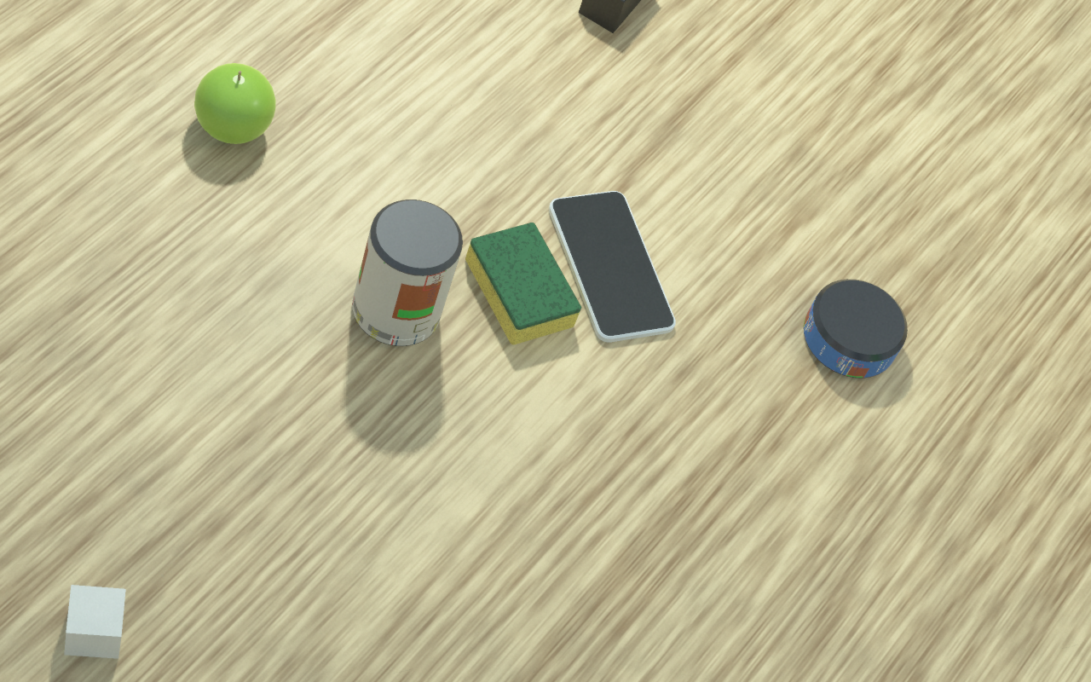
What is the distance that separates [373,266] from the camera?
1.72 m

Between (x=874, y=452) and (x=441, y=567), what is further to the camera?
(x=874, y=452)

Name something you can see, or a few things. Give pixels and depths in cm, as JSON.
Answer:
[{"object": "sponge", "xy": [522, 283], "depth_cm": 181.4}, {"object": "can", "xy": [406, 272], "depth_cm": 169.9}]

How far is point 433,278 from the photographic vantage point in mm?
1710

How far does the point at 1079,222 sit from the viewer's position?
2.03 m

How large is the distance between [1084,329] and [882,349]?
226 millimetres

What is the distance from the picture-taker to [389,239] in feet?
5.61

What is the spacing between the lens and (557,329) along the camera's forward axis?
1.82 metres

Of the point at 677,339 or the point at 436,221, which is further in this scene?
the point at 677,339

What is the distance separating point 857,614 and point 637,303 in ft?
1.07

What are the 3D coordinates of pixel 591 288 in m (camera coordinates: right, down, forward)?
(0.039, -0.045, 1.854)

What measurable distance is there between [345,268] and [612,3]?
38.7 centimetres

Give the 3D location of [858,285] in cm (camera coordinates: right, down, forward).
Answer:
(27.1, -4.8, 188.4)

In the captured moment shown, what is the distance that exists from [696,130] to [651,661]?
21.29 inches

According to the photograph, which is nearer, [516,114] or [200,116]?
[200,116]

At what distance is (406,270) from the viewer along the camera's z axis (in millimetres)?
1699

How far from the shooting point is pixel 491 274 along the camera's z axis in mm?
1812

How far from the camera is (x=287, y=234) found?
1826mm
